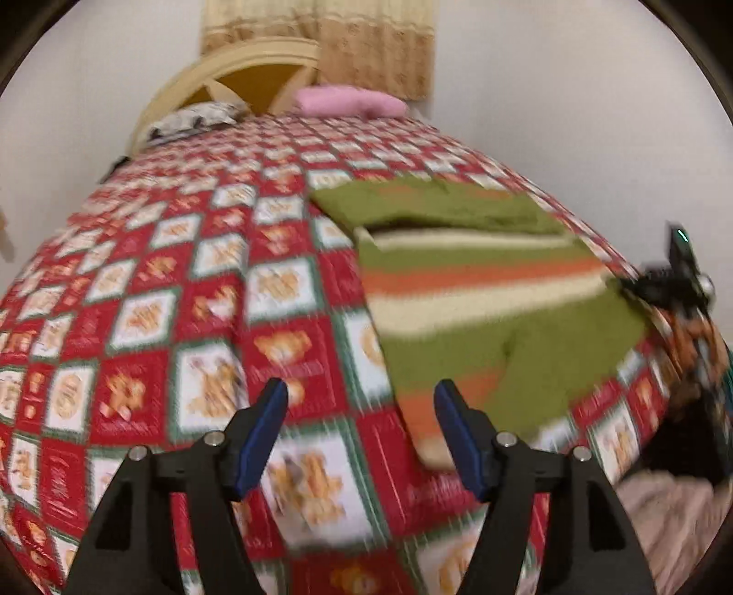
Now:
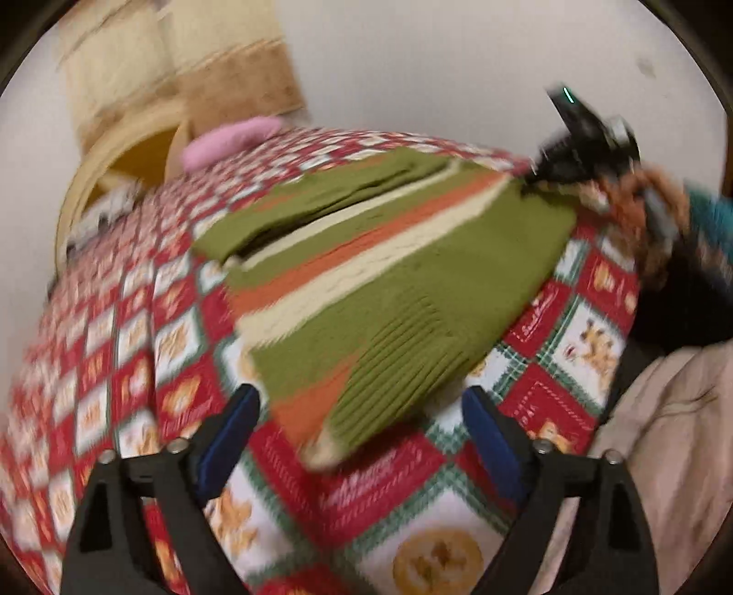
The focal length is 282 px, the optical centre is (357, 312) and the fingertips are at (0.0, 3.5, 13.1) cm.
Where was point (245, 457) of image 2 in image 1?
[353, 436]
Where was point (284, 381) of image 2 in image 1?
[412, 376]
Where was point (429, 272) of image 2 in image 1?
[539, 332]
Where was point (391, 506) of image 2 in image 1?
[461, 514]
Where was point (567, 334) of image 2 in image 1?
[610, 426]
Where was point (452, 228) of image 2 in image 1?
[561, 301]
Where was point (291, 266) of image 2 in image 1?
[426, 269]
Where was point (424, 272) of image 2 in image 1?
[536, 331]
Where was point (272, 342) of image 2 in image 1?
[402, 335]
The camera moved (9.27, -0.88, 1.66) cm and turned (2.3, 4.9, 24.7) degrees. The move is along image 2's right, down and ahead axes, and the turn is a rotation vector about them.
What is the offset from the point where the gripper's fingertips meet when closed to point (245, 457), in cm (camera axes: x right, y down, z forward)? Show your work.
Same point in image 1: (353, 436)
Lens distortion: too large to triangulate
Estimated depth ≈ 16.2 cm
Right of the camera ≈ -7.6 cm
Down from the camera ≈ 9.8 cm
Offset = (right, down, depth) - fingertips = (-7.6, 9.8, 16.2) - (0.0, 3.5, 13.1) = (-7.6, 6.3, 3.1) cm
If I closed now, would that point be between the fingertips? no
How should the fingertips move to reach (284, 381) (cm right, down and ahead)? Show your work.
Same point in image 1: (412, 376)
Lens distortion: small
Corrected for the turn = (412, 376) rotated by (-2.3, -4.9, -24.7) degrees = (412, 363)
Disparity in x = 412 - 284 = 128 px
Pixels from centre = 412 - 357 = 55 px
Depth = (focal length · move right - pixels from centre · move ahead) / disparity = (282 · 9.27 - 55 · 1.66) / 128 = (2614.14 - 91.3) / 128 = 2522.84 / 128 = 19.7 cm
Right of the camera ≈ -5.3 cm
Down from the camera ≈ 5.0 cm
Offset = (right, down, depth) - fingertips = (-5.3, 5.0, 19.7) - (0.0, 3.5, 13.1) = (-5.3, 1.5, 6.6) cm
If I closed now, would that point be between the fingertips? no
